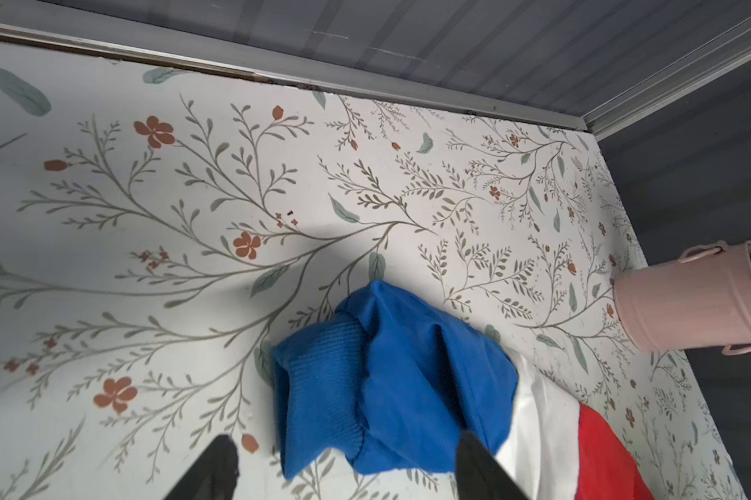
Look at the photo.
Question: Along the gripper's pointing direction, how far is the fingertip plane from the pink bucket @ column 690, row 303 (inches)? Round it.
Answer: approx. 9 inches

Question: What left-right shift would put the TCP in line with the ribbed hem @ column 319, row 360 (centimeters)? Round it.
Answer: left: 1 centimeter

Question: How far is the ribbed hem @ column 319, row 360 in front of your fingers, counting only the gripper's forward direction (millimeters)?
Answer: approx. 66 millimeters

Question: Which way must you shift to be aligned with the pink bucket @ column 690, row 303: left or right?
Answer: right

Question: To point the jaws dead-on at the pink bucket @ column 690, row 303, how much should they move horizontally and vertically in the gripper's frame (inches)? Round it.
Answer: right: 14 inches / down: 5 inches

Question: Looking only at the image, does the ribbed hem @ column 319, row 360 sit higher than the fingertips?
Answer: yes

